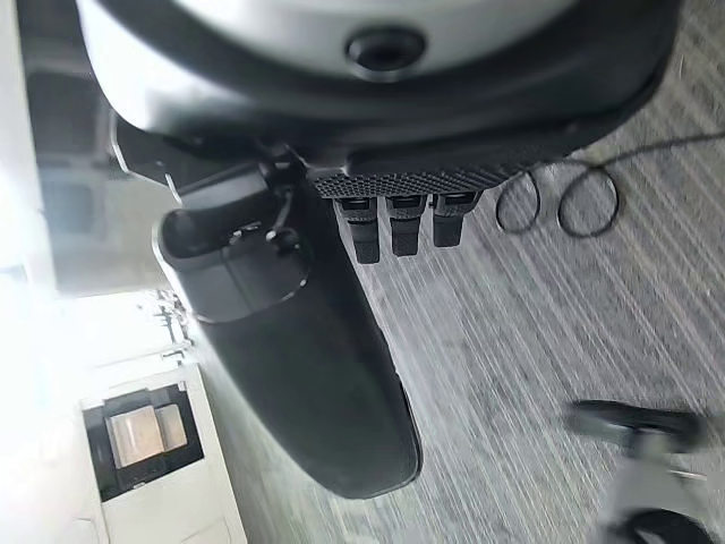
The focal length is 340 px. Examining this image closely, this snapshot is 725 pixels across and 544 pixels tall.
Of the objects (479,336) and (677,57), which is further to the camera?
(479,336)

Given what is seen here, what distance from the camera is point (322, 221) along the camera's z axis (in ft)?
0.25

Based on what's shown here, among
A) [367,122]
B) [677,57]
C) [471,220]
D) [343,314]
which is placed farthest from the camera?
[471,220]

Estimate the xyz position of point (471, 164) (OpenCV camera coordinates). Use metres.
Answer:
(0.022, -0.024, 0.069)

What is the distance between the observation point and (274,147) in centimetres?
6.7

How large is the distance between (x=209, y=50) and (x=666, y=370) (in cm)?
73.2

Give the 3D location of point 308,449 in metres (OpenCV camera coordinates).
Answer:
(-0.013, 0.041, 0.086)

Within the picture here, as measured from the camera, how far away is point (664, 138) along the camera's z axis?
50.3 cm

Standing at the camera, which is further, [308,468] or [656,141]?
[656,141]

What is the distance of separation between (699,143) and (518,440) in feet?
2.11

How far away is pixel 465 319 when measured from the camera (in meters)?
0.84

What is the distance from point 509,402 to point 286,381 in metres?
0.83

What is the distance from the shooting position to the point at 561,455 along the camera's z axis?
0.70 m

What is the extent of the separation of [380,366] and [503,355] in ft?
2.53

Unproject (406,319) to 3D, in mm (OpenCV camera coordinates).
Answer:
(135, 102, 1006)

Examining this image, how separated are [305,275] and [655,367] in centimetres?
70.2

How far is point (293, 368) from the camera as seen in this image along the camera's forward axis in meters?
0.08

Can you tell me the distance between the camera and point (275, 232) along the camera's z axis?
0.07 metres

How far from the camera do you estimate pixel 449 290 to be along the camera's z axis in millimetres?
866

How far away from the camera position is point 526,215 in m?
0.69

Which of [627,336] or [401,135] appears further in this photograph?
[627,336]

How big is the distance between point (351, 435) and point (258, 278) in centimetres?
4.6

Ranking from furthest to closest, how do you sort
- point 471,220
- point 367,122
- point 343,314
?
1. point 471,220
2. point 343,314
3. point 367,122
